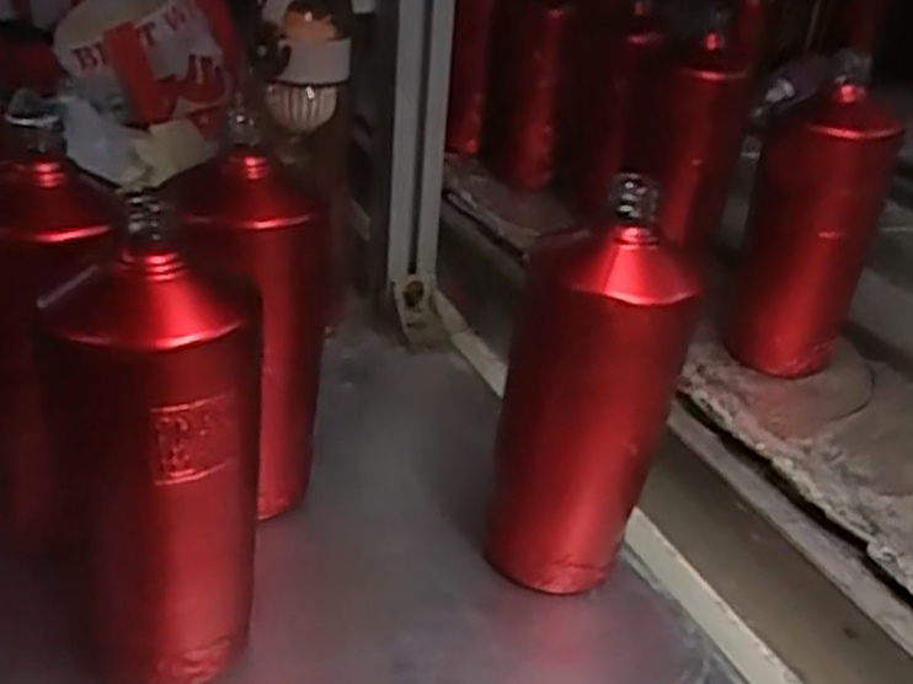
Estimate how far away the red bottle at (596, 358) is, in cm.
47.0
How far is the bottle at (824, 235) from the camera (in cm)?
65.5
